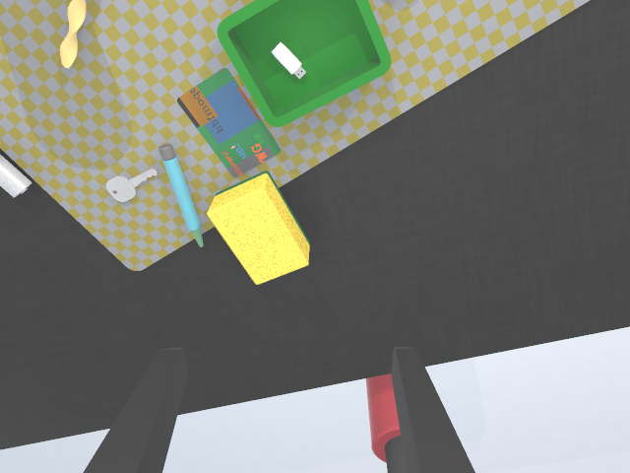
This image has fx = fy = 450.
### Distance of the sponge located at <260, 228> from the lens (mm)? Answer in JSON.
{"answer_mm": 410}

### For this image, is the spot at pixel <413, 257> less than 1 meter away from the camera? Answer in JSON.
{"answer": true}

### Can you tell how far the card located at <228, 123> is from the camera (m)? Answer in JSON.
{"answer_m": 0.400}

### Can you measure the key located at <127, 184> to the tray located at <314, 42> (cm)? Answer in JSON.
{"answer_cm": 21.9}

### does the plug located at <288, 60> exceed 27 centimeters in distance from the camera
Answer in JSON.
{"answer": true}

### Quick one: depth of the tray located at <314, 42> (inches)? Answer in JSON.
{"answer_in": 14.2}

